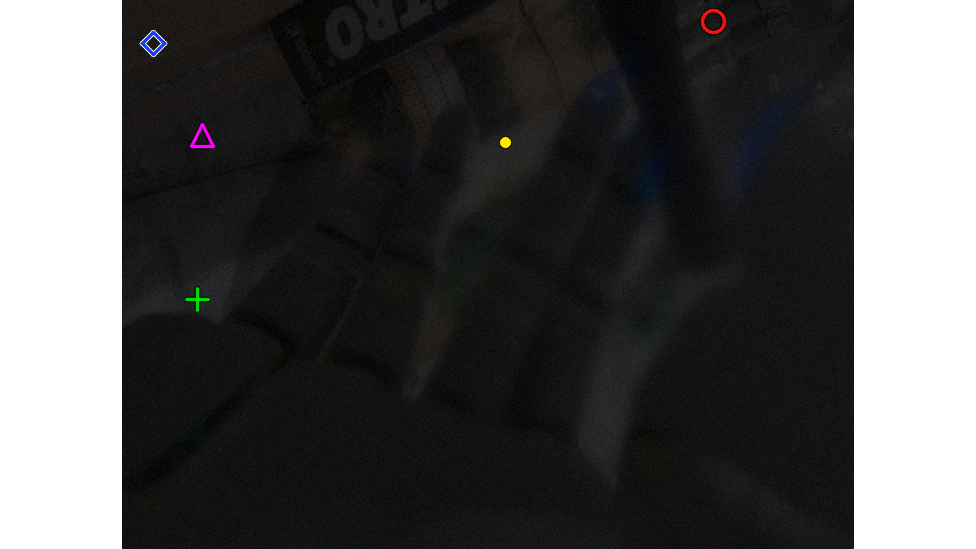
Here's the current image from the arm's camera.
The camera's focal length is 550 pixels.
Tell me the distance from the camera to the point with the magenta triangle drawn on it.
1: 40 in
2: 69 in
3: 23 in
3: 23 in
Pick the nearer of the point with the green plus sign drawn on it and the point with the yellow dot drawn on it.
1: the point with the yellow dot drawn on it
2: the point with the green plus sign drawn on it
2: the point with the green plus sign drawn on it
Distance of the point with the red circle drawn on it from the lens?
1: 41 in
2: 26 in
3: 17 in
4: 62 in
3: 17 in
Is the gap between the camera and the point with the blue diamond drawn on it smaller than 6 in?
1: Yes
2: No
2: No
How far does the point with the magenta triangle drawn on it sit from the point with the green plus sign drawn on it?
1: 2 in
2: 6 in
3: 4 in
2: 6 in
